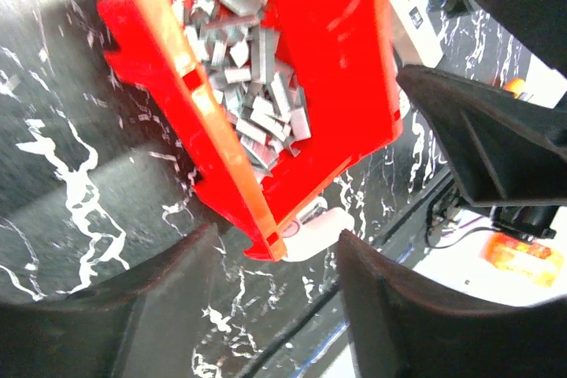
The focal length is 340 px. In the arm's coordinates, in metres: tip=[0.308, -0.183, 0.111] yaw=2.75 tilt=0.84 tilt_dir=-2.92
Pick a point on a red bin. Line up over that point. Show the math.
Red bin: at (335, 46)
Spot straight below the gripper: (246, 216)
Error right in the picture ≈ 0.092 m
Error up in the picture ≈ 0.073 m
Picture right, in the arm's axes = (cos(yaw), sin(yaw)) = (cos(2.75), sin(2.75)) = (-0.924, 0.382)
Picture up, in the arm's axes = (-sin(yaw), cos(yaw)) = (-0.382, -0.924)
Move = error right × picture right + error up × picture up = 0.092 × (-0.924, 0.382) + 0.073 × (-0.382, -0.924) = (-0.113, -0.032) m
Target = tip + move = (0.308, -0.183) + (-0.113, -0.032) = (0.195, -0.215) m
Length of the move = √((-0.113)² + (-0.032)²) = 0.117 m
Lined up already (within 0.02 m)? 0.117 ≥ 0.02, so no
